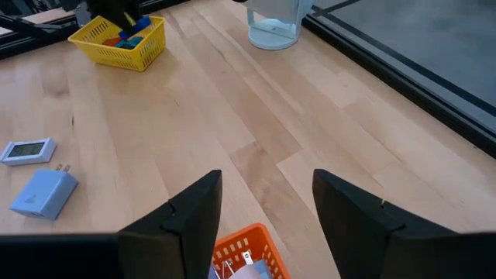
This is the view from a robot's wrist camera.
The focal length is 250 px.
gripper-frame offset to the yellow tray seen at 133,59 = 0.219 m to the left; 0.030 m up; 0.384 m forward.
gripper-frame offset to the white charger block seen at 40,201 = 0.259 m to the left; 0.121 m down; 0.157 m forward.
gripper-frame offset to the orange tray seen at 252,240 = 0.006 m to the left; 0.120 m down; 0.094 m forward.
